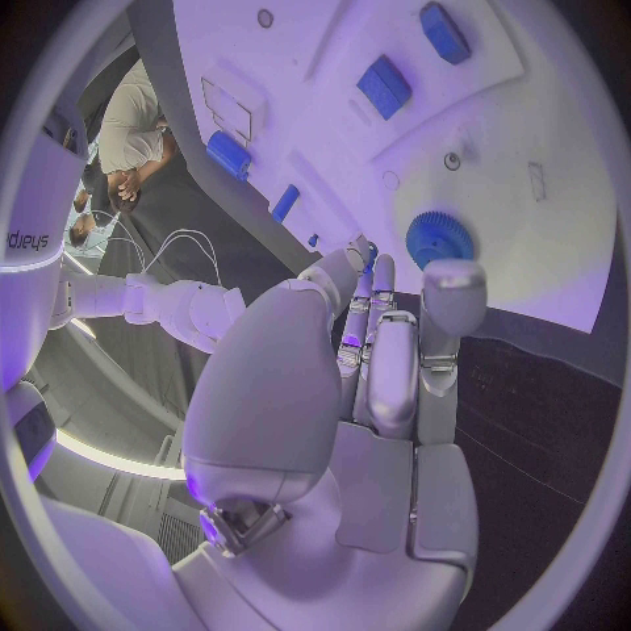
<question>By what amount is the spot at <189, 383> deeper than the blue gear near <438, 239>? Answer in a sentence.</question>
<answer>Measured from the camera, the spot at <189, 383> sits behind the blue gear near <438, 239> by 107.7 centimeters.</answer>
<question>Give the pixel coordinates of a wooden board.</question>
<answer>I don't see the wooden board anywhere in the frame.</answer>
